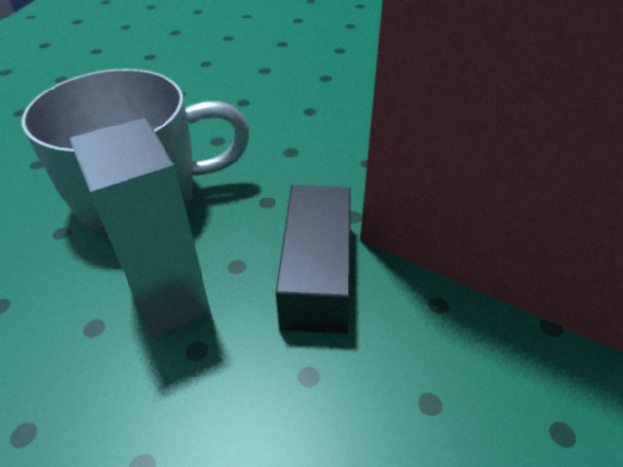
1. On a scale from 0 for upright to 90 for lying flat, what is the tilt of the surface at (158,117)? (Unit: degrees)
4
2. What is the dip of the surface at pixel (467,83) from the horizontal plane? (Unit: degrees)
90
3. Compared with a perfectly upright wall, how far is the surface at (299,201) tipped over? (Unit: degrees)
90
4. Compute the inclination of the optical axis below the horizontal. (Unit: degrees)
45
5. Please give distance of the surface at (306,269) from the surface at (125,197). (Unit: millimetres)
95
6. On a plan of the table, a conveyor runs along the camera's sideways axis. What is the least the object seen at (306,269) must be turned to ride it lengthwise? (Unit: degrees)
86
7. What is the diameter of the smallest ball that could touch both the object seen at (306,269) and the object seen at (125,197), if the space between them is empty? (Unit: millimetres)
38
